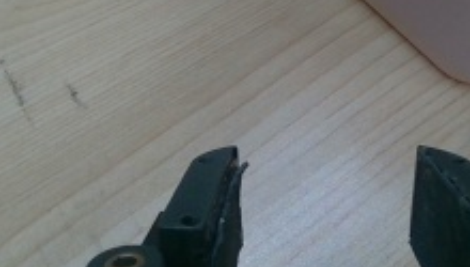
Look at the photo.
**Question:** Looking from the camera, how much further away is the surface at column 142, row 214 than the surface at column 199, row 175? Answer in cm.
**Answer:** 8.8 centimeters

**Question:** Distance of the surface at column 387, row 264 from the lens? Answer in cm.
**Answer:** 15.8 centimeters

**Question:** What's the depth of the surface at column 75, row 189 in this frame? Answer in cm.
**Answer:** 18.9 centimeters

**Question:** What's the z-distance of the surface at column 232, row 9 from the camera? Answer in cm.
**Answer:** 22.0 centimeters

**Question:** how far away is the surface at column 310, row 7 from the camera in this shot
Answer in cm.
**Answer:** 21.5 centimeters

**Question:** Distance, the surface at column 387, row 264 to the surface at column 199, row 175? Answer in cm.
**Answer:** 9.7 centimeters

